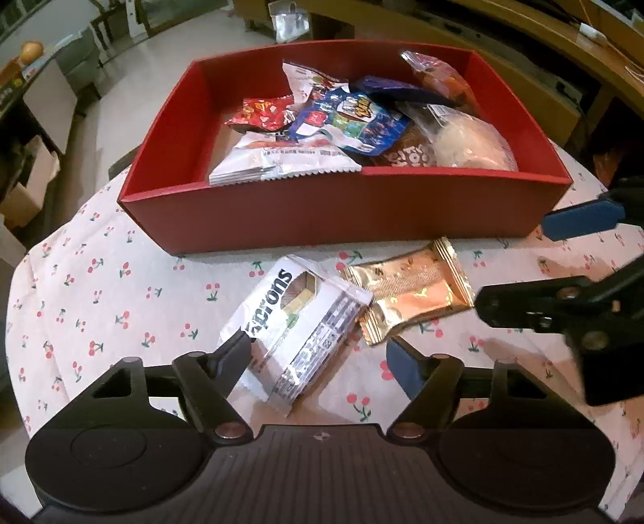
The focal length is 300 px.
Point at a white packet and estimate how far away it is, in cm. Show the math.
Pixel: (298, 315)
Endpoints: (243, 385), (330, 274)
Size in pixels = √((330 - 243)² + (385 - 274)²) = 141 px
True size ≈ 8.2 cm
Distance = focal length · true size / size in pixels = 300 · 8.2 / 141 = 17.4 cm
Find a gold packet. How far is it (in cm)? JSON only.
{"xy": [423, 284], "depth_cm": 17.7}
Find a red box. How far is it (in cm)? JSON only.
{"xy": [168, 197], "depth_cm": 14.6}
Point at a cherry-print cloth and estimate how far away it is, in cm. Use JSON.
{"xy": [97, 295], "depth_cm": 19.6}
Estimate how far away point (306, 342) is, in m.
0.16
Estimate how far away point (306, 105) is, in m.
0.20
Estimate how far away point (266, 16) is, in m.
0.83
